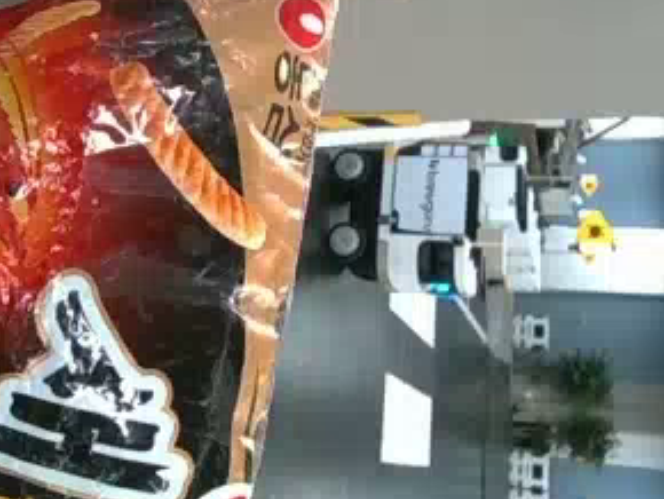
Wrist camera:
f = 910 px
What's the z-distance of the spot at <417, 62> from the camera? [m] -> Around 1.767m.
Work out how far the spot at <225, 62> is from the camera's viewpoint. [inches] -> About 7.9in.
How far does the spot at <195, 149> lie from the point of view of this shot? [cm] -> It's 19.4cm away.
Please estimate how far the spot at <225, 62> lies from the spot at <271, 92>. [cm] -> About 1.2cm.
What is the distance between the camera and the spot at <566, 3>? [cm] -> I'd estimate 151.6cm.
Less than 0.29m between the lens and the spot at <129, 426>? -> Yes.
